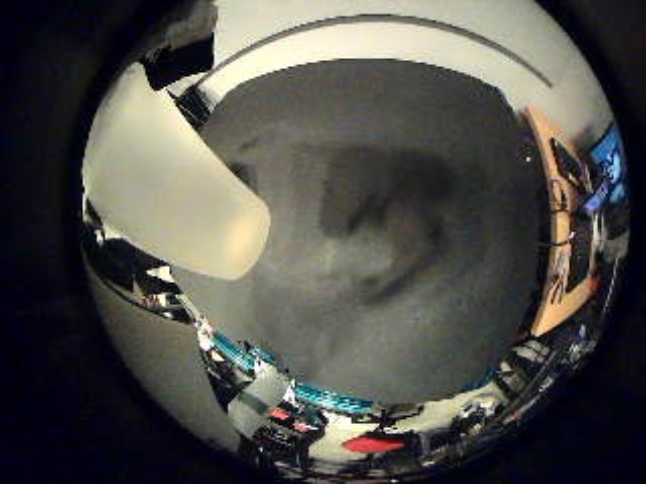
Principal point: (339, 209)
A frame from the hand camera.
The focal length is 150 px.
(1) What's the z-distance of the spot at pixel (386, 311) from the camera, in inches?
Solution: Roughly 8 inches.
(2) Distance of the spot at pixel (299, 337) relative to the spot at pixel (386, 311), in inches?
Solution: Roughly 7 inches.
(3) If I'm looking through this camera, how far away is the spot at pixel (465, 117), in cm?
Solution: Roughly 27 centimetres.
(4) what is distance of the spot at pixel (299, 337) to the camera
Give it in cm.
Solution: Roughly 21 centimetres.
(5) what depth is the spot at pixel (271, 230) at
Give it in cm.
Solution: Roughly 28 centimetres.
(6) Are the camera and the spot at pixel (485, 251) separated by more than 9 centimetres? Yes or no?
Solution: Yes.
